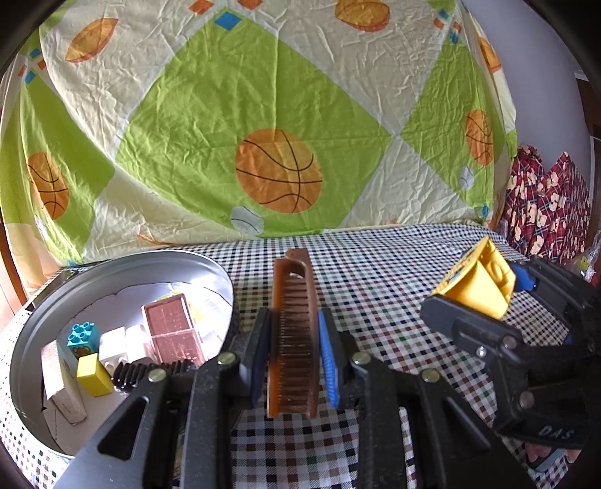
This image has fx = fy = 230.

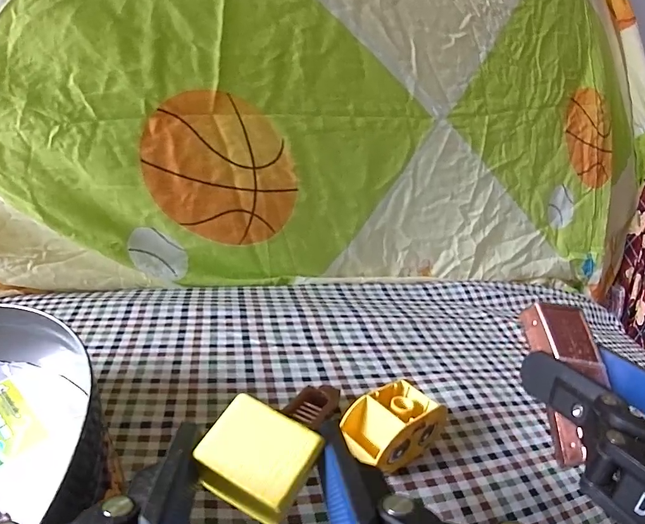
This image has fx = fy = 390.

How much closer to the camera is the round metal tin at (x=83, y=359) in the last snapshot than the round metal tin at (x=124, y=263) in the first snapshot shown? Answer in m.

0.098 meters.

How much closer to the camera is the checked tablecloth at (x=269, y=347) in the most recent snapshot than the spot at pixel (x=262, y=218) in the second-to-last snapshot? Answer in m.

0.118 meters.

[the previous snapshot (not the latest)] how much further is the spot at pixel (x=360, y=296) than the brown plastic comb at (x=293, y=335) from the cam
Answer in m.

0.165 meters.

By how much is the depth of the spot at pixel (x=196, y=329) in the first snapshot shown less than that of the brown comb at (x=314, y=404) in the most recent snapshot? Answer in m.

0.066 meters.

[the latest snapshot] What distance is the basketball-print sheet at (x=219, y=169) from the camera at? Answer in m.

0.355 meters.

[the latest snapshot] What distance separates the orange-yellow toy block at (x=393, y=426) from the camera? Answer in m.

0.180 meters.

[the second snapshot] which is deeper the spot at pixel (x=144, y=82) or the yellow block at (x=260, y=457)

The spot at pixel (x=144, y=82).

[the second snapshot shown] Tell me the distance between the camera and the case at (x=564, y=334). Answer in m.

0.149 meters.

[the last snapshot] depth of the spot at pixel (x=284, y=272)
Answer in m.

0.435 meters.

